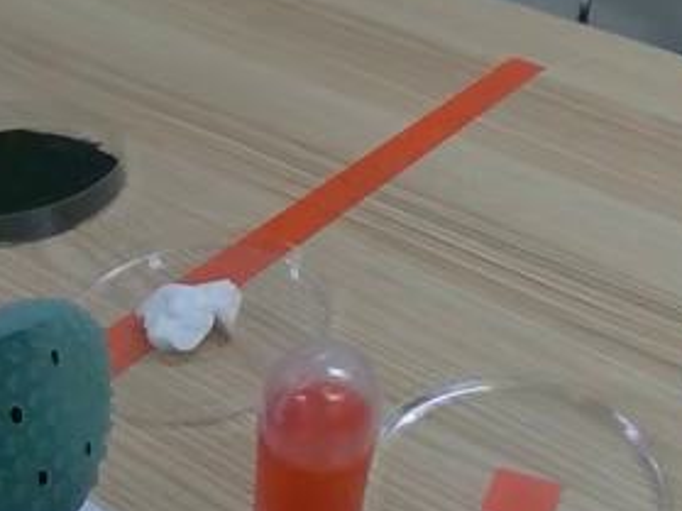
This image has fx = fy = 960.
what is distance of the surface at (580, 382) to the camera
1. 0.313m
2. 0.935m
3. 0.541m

1

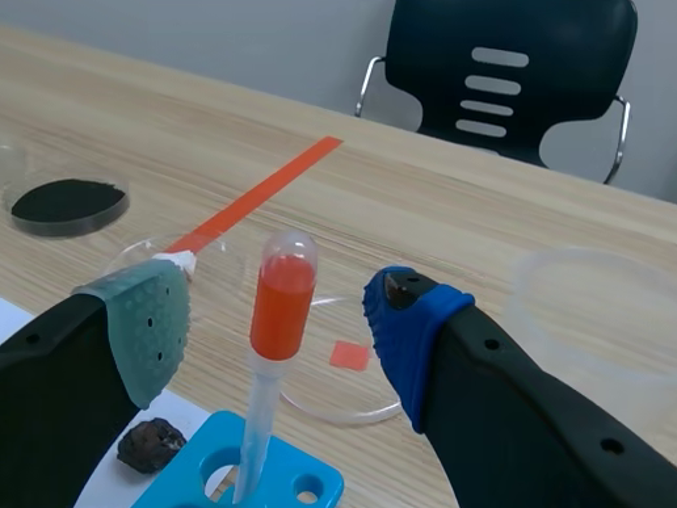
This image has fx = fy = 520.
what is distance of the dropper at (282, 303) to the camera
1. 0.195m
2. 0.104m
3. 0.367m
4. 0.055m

2

